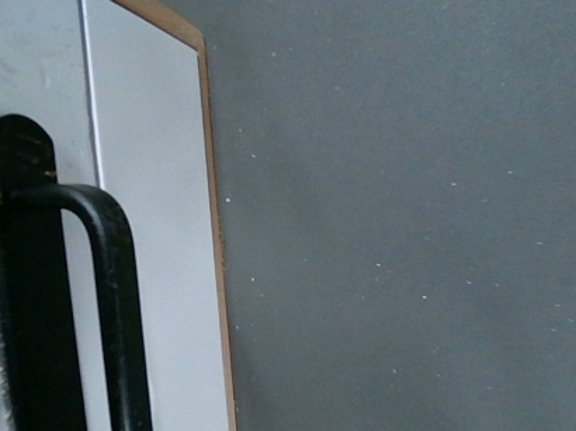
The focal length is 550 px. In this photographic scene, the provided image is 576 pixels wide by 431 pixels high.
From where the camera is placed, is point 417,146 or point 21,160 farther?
point 417,146

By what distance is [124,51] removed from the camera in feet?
0.735

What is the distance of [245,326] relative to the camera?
31.2 cm

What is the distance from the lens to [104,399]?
0.610ft

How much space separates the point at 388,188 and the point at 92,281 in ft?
0.538

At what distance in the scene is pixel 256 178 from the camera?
12.09 inches

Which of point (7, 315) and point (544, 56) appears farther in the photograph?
point (544, 56)

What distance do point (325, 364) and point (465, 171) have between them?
12.7 cm

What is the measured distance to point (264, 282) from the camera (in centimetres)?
30.8

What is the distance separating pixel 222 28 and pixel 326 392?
0.211m

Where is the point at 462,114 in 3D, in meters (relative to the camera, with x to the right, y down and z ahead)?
(0.086, -0.049, 0.279)

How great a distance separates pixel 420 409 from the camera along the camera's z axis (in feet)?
0.949

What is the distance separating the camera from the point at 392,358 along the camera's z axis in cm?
29.2

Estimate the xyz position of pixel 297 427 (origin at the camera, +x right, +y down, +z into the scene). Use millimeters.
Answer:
(5, 124, 307)

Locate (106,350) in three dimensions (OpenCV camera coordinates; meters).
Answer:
(-0.052, 0.038, 0.149)

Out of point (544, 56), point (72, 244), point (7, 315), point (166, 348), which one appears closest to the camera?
point (7, 315)

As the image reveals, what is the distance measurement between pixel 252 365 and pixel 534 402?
0.499 feet

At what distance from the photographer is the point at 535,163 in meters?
0.271

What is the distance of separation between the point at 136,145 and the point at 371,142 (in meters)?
0.124

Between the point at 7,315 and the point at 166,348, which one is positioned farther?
the point at 166,348

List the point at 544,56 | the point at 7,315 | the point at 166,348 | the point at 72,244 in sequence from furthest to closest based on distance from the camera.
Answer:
the point at 544,56 → the point at 166,348 → the point at 72,244 → the point at 7,315

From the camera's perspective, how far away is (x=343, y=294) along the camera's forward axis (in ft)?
0.975

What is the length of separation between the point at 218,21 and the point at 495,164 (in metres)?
0.166
